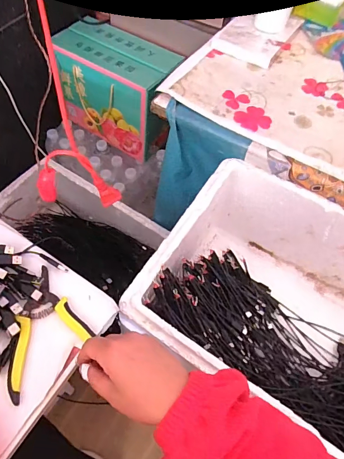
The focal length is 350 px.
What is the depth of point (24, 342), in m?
0.446
